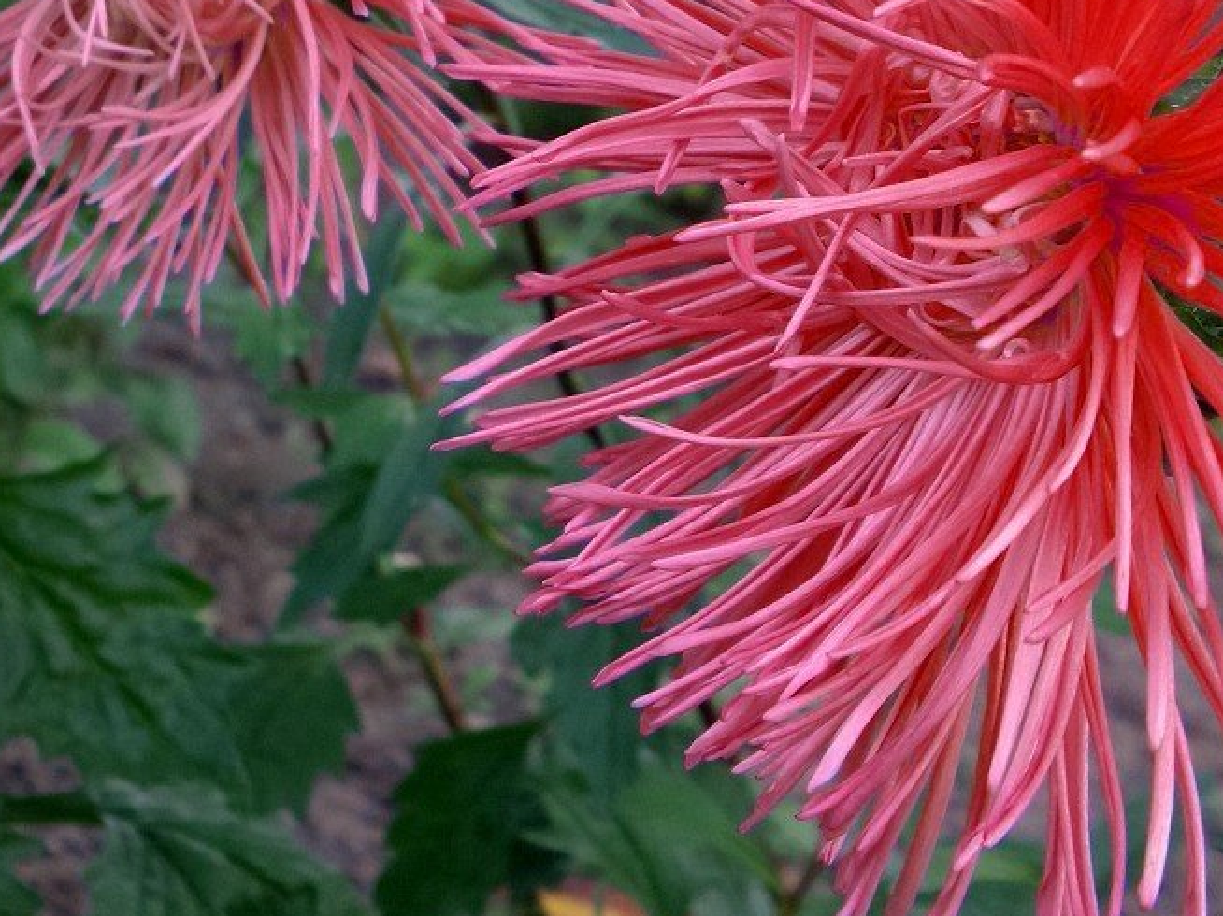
(1) I'd like the real length of the small green leaflet located at [365, 494], please. (Unit: cm) Answer in a sentence.
Solution: Lengthwise, the small green leaflet located at [365, 494] comes in at around 4.5 cm.
(2) Work out how far the small green leaflet located at [365, 494] is from the camera's viewpoint. (Unit: cm) Answer in a sentence.
Solution: Relative to the camera, the small green leaflet located at [365, 494] sits at a depth of 44.3 cm.
(3) Between the plant stem located at [421, 617] and the small green leaflet located at [365, 494], what's the distance in cm? Answer in a sentence.
Solution: The small green leaflet located at [365, 494] lies at a distance from the plant stem located at [421, 617] of about 6.5 cm.
(4) the plant stem located at [421, 617], width
(Unit: cm) Answer in a sentence.
Solution: A grasp on the plant stem located at [421, 617] requires a jaw opening of about 0.5 cm.
(5) open gripper how much for the small green leaflet located at [365, 494] in cm? Answer in a sentence.
Solution: The small green leaflet located at [365, 494] is roughly 1.7 cm across.
(6) Along the viewing direction, how far away is the plant stem located at [421, 617] in cm? Answer in a sentence.
Solution: The plant stem located at [421, 617] has a depth from the camera of 49.9 cm.
